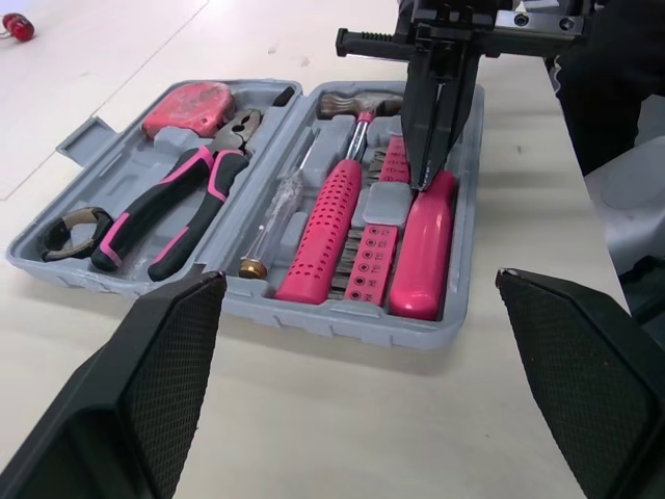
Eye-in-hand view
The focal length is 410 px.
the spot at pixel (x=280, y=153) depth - 0.24 meters.
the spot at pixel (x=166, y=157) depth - 0.28 meters.
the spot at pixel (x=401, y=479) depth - 0.14 meters.
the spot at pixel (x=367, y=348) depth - 0.18 meters.
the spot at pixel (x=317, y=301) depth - 0.18 meters.
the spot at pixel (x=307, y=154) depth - 0.25 meters.
